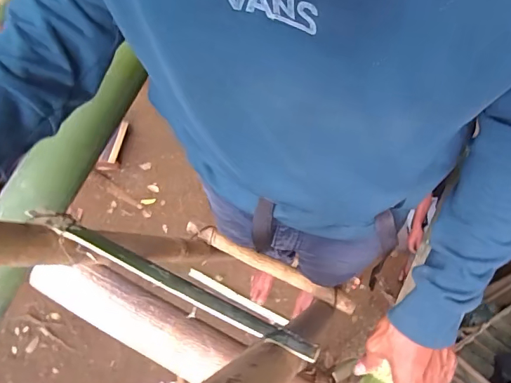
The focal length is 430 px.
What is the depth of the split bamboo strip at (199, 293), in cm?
44.4
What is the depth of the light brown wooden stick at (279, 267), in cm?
90.6
